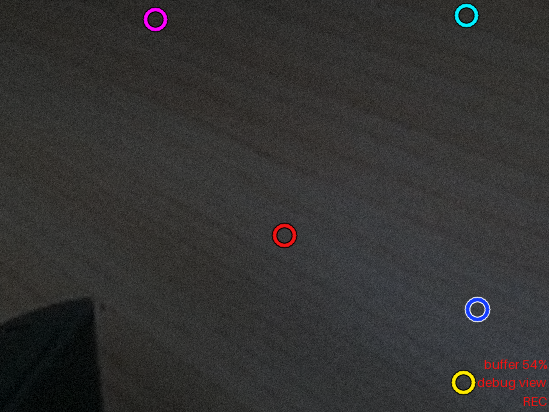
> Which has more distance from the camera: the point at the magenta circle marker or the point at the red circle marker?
The point at the magenta circle marker.
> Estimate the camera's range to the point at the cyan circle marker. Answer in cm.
15.0 centimeters.
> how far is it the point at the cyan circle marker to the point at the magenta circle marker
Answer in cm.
6.0 centimeters.
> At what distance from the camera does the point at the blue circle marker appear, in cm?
11.3 centimeters.
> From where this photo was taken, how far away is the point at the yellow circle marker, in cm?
10.6 centimeters.
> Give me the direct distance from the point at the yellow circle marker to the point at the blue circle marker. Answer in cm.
1.2 centimeters.
